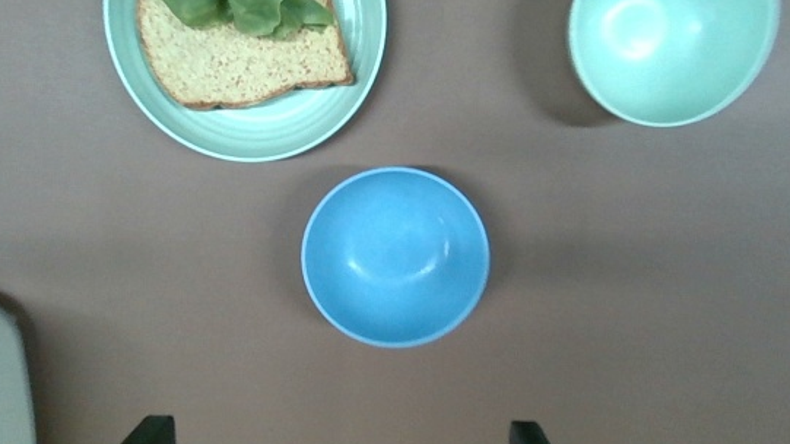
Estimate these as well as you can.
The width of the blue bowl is 13.7 cm.
